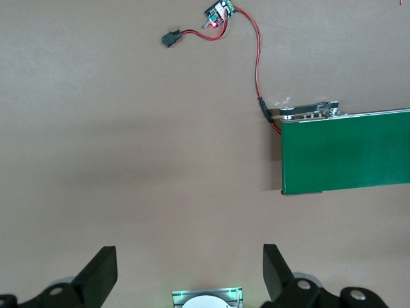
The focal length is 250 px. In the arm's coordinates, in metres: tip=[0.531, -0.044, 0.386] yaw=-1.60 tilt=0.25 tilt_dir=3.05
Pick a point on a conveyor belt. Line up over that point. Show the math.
Conveyor belt: pixel (345, 155)
Where the gripper would land: (205, 126)
Offset right in the picture ≈ 0.279 m
Offset up in the picture ≈ -0.048 m
Picture right, in the arm's axes = (cos(yaw), sin(yaw)) = (cos(-1.60), sin(-1.60)) = (-0.029, -1.000)
Picture up, in the arm's axes = (-sin(yaw), cos(yaw)) = (1.000, -0.029)
Move = offset right · picture right + offset up · picture up = 0.279 · (-0.029, -1.000) + (-0.048) · (1.000, -0.029) = (-0.056, -0.278) m
Goal = tip + move = (0.531, -0.044) + (-0.056, -0.278) = (0.475, -0.322) m
Distance to move = √((-0.056)² + (-0.278)²) = 0.284 m
Lined up already (within 0.02 m)? 0.284 ≥ 0.02, so no
